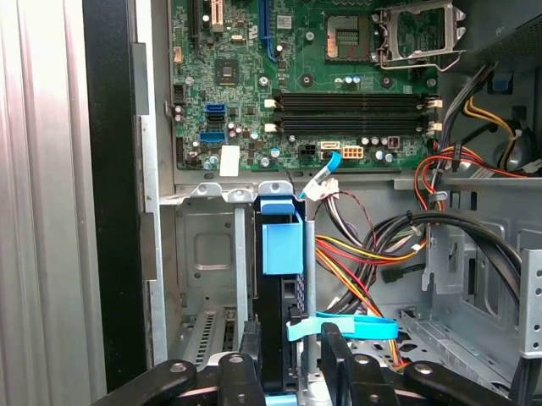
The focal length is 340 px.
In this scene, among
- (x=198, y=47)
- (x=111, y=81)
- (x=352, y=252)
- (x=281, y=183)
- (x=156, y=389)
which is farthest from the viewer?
(x=198, y=47)

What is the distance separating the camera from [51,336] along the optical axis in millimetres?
323

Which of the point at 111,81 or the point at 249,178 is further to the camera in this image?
the point at 249,178

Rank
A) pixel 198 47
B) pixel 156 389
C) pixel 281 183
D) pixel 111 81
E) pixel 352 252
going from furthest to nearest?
pixel 198 47, pixel 352 252, pixel 281 183, pixel 111 81, pixel 156 389

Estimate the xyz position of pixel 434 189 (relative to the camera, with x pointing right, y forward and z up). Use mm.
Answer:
(148, 302, 16)

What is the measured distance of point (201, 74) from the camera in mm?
295

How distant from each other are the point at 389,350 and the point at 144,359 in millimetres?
201

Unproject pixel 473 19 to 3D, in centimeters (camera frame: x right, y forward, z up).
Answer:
(16.8, 27.4, 15.6)

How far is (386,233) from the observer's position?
28.4cm

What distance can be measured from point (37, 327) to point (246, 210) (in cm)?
28.2

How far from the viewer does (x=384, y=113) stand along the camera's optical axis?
0.309 metres

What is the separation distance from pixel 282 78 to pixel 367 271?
18.6 cm

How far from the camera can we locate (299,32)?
0.300 m

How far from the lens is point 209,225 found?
32.2cm

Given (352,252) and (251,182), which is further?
(251,182)

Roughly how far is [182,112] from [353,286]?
0.205 m

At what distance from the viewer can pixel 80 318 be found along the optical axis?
0.324 meters

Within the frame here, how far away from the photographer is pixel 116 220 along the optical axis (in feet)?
0.484

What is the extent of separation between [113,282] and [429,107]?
292 mm

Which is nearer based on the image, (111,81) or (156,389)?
(156,389)

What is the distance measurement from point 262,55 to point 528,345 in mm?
285

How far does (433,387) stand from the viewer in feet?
0.316

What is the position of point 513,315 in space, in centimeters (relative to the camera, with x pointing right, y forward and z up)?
(16.7, 22.8, -7.4)
